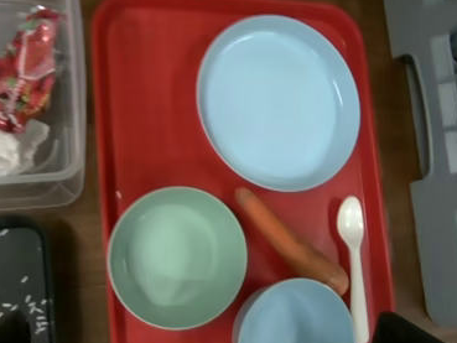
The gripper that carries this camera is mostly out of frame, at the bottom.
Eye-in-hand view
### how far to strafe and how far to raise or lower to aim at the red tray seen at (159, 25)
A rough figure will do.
46 millimeters left and 43 millimeters up.

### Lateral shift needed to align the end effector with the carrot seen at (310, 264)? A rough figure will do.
102 millimeters right.

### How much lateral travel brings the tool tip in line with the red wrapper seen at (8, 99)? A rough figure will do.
159 millimeters left.

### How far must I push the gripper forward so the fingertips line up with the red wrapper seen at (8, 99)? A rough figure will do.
251 millimeters.

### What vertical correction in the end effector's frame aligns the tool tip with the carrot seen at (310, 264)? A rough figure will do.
165 millimeters down.

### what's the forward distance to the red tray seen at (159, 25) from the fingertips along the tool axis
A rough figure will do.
364 millimeters.

